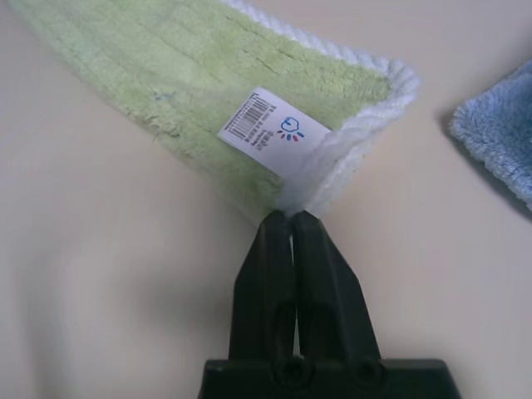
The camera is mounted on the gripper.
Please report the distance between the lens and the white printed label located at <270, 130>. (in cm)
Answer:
Approx. 14.9 centimeters.
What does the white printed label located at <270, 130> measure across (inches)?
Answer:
Approx. 1.2 inches.
